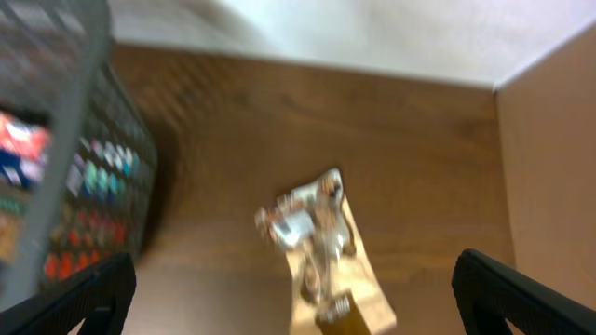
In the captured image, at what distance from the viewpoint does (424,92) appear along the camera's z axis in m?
0.539

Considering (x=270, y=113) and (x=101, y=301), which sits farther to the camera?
(x=270, y=113)

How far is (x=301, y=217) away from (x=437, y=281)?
0.229m

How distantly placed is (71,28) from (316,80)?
0.352 m

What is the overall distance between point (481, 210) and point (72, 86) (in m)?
0.553

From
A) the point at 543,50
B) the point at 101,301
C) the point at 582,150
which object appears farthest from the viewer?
the point at 543,50

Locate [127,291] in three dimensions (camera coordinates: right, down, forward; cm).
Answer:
(-5.2, 3.9, 9.3)

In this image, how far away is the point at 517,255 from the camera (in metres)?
0.472

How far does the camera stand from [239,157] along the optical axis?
0.476m

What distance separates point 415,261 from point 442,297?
0.064 metres

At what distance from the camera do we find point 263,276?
1.420ft

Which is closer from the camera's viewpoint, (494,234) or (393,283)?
(393,283)

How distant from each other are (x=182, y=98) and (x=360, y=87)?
0.302 meters

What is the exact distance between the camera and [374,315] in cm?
43.2

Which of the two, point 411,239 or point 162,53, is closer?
point 411,239

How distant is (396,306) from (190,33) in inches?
20.92

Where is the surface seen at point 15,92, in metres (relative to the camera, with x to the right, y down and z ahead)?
(-0.345, -0.091, 0.369)

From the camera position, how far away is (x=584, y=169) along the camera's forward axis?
15.13 inches

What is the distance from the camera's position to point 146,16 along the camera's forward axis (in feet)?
1.513

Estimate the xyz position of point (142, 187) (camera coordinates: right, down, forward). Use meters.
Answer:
(-0.194, 0.027, 0.381)

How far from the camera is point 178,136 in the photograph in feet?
1.564

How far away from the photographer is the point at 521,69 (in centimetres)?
49.7

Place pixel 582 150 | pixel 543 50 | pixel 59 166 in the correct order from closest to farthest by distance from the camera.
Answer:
pixel 59 166, pixel 582 150, pixel 543 50
